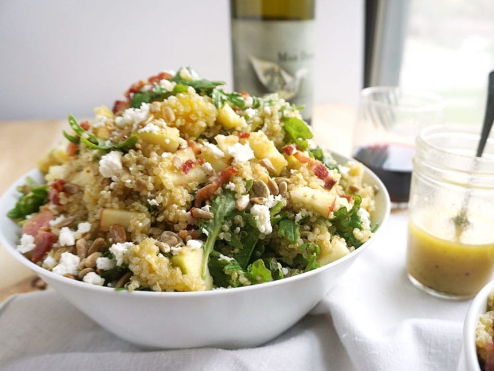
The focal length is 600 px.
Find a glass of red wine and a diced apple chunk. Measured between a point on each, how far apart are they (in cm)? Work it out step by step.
Glass of red wine: at (393, 134), depth ≈ 50.4 cm
Diced apple chunk: at (120, 219), depth ≈ 30.2 cm
Difference in the image plane ≈ 18.1 cm
Depth difference = 50.4 - 30.2 = 20.2 cm
Distance = √(difference in the image plane² + depth difference²) = √(18.1² + 20.2²) = 27.1 cm
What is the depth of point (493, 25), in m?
0.658
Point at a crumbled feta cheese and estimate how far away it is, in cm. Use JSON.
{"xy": [133, 116], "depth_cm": 32.9}
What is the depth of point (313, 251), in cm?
30.0
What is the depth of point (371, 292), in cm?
36.5
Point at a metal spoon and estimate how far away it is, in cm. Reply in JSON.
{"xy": [491, 109], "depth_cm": 36.8}
